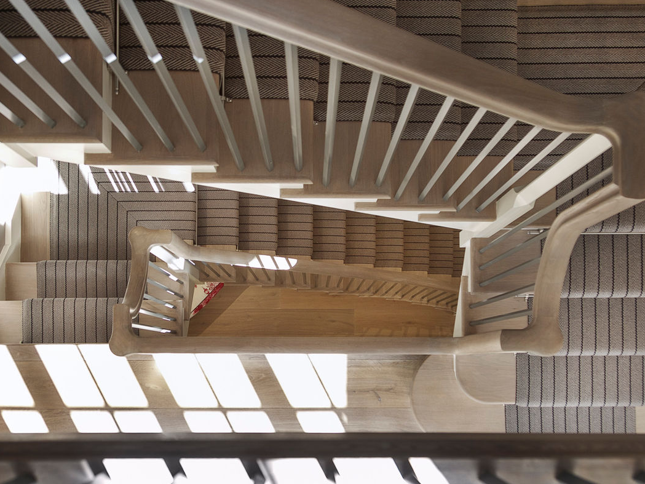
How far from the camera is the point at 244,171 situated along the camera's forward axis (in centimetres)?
189

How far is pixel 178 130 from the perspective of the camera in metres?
1.79

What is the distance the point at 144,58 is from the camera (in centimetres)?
184

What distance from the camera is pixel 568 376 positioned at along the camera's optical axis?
9.78 feet

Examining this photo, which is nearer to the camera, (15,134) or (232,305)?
(15,134)

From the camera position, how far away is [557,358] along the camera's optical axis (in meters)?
2.97

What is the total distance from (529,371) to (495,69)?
2236 mm

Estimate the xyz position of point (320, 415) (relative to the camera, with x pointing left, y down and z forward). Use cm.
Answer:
(1, 96, 284)

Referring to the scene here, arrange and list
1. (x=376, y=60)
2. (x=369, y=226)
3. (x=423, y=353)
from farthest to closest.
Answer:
(x=369, y=226) > (x=423, y=353) > (x=376, y=60)

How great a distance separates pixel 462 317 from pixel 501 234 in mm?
497

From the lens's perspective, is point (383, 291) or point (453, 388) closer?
point (453, 388)

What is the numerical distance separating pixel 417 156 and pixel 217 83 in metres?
0.80

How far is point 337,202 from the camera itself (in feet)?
7.04

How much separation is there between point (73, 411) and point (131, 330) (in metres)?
1.09

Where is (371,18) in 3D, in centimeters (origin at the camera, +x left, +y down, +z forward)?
(-10, -46, 107)

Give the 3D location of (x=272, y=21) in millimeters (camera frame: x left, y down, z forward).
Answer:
(97, -421, 985)

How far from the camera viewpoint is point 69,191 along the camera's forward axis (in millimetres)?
3637

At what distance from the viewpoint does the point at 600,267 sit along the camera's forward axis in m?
2.70

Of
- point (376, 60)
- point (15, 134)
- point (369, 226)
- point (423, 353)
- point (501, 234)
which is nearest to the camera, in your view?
point (376, 60)

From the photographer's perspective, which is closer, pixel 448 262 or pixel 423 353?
pixel 423 353

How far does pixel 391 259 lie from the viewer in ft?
13.6

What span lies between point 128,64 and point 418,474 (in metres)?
1.69

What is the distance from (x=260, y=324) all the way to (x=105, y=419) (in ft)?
5.73
